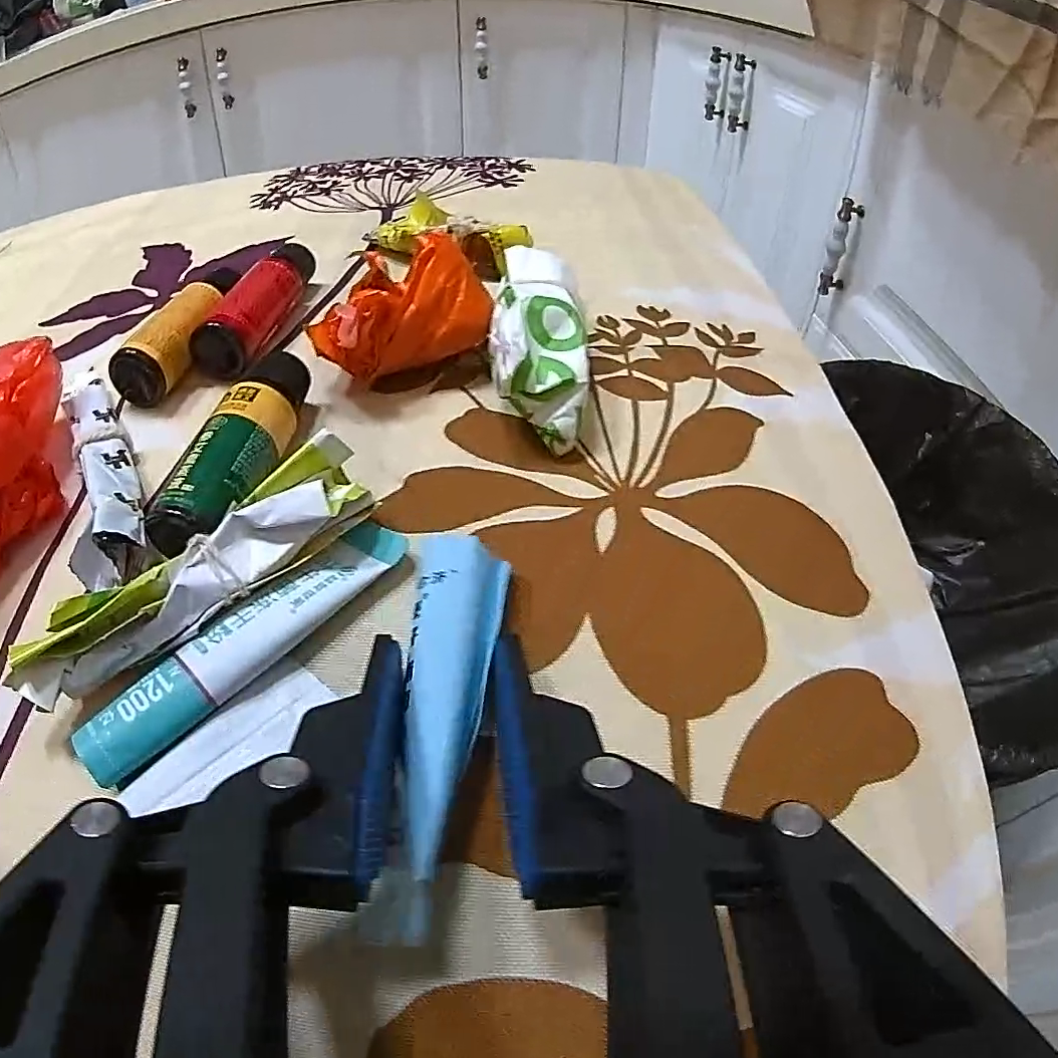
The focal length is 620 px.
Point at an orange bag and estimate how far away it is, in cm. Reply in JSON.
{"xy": [393, 327], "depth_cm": 17.7}
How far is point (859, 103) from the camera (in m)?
0.43
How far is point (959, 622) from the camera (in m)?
0.29
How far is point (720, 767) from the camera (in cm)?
10.8
